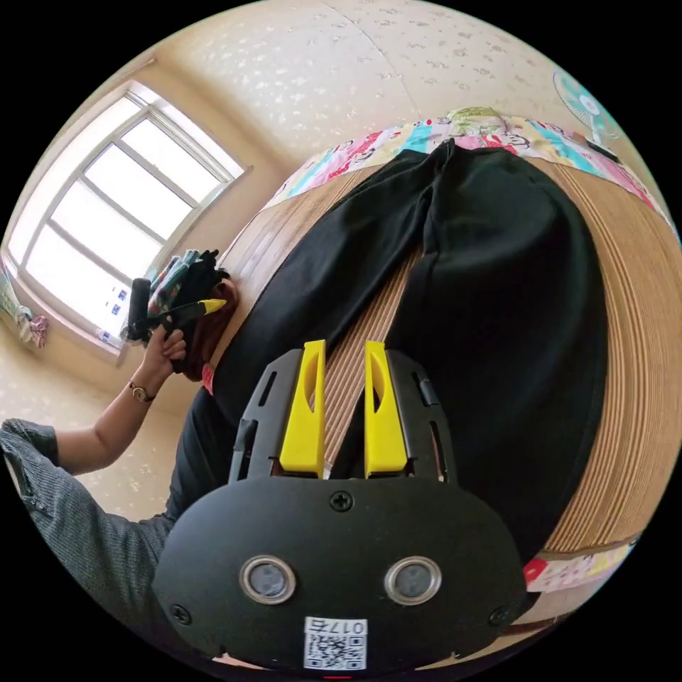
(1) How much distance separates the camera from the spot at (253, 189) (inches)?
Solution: Approx. 50.8 in
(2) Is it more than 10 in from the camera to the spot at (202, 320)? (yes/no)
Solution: Yes
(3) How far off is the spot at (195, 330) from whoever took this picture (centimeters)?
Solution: Approx. 50.6 cm
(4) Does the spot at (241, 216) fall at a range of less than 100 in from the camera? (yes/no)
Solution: Yes
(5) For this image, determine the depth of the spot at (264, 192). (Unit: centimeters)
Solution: Approx. 136.1 cm
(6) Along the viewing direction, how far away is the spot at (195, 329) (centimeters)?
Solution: Approx. 50.4 cm
